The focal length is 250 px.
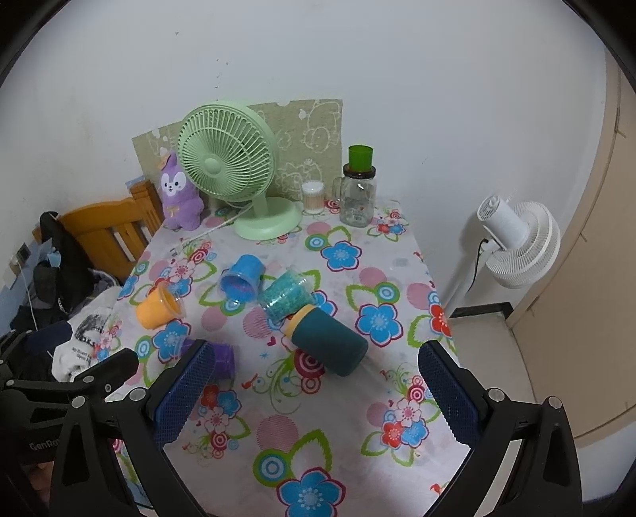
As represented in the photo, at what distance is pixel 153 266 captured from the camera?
51.8 centimetres

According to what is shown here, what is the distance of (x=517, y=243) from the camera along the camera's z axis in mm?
517

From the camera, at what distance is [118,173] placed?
1.816 ft

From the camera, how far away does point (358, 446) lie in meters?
0.260

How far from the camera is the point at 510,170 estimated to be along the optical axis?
1.835ft

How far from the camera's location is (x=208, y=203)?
2.208ft

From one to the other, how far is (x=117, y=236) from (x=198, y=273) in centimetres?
59.4

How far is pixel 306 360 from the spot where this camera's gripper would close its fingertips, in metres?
0.247

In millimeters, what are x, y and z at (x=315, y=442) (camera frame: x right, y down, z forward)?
(-1, 226, 269)

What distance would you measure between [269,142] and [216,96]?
0.933 ft

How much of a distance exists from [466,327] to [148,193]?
1552mm

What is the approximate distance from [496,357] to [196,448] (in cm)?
138.8

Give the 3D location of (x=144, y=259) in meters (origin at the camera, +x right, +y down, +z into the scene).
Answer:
(-0.461, -0.034, 0.540)

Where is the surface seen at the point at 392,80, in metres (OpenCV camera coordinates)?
(0.181, -0.456, 0.429)

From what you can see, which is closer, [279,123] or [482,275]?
[279,123]

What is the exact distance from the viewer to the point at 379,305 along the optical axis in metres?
0.420

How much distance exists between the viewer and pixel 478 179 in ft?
1.977

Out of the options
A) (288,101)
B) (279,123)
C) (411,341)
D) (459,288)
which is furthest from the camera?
(459,288)

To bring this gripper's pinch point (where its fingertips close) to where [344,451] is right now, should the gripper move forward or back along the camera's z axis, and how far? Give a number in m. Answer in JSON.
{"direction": "forward", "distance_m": 0.128}

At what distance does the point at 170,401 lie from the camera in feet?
0.217

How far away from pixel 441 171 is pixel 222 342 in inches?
27.56

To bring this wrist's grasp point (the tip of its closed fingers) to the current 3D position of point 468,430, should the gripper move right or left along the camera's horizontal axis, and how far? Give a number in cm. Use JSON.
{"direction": "right", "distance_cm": 5.1}

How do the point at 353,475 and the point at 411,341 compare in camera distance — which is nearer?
the point at 353,475

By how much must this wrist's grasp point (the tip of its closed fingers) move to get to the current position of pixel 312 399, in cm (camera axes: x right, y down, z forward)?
(-0.6, 14.3, 18.4)

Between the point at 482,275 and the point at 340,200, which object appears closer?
the point at 340,200

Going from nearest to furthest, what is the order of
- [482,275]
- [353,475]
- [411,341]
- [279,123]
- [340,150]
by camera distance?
[353,475] → [411,341] → [279,123] → [340,150] → [482,275]

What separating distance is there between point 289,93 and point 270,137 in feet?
0.715
